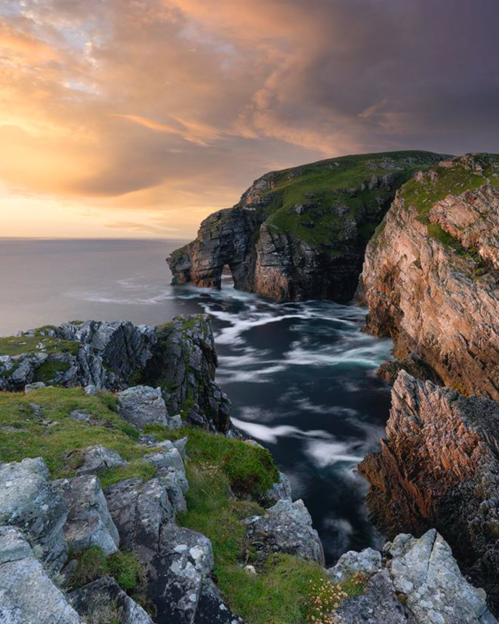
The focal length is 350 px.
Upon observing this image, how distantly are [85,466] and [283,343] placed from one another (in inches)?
2509

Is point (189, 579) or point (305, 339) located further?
point (305, 339)

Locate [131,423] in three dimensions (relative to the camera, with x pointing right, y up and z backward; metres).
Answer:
(-5.90, -5.59, -17.82)

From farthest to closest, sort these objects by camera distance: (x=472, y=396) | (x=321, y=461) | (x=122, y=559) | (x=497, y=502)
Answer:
(x=321, y=461) → (x=472, y=396) → (x=497, y=502) → (x=122, y=559)

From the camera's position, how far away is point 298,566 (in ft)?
32.8

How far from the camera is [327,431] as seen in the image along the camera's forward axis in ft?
133

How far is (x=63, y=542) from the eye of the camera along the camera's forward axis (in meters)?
7.65

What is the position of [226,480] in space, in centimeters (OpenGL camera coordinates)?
(-98, -707, -1494)

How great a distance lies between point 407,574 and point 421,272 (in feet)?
176

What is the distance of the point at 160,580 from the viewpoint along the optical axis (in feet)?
26.8

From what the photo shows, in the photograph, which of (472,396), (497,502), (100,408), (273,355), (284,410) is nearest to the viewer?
(100,408)

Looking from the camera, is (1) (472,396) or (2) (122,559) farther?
(1) (472,396)

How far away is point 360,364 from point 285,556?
5224 centimetres

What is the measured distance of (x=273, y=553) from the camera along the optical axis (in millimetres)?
10862

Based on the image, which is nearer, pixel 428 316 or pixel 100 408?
pixel 100 408

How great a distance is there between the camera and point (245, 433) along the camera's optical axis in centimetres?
3996

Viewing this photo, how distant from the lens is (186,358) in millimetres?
35302

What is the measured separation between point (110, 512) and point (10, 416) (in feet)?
25.1

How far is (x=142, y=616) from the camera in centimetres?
673

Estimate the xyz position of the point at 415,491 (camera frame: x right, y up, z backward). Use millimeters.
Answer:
(12118, -13183, -25874)

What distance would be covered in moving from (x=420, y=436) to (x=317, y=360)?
1388 inches

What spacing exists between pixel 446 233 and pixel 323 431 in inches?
1482

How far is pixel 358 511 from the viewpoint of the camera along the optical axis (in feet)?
93.1
